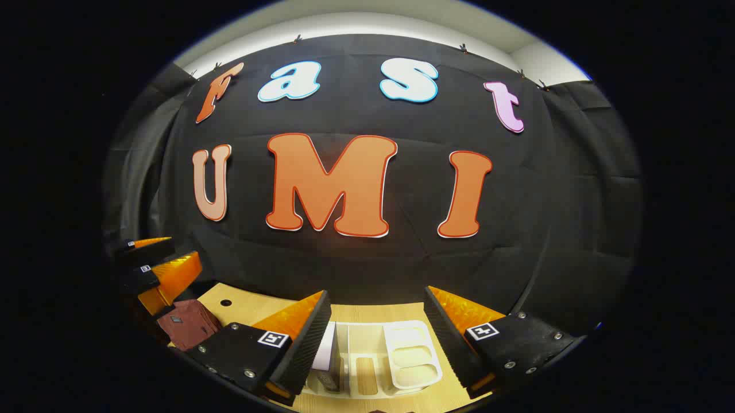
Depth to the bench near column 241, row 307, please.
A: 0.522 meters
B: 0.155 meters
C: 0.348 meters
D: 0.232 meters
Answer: A
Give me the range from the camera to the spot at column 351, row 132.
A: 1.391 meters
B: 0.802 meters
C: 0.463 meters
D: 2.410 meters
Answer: C
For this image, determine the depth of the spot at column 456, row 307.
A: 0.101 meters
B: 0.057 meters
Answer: A
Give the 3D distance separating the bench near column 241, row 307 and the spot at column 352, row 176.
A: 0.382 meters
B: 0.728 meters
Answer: B
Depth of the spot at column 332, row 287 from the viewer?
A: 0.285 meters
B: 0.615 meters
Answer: B
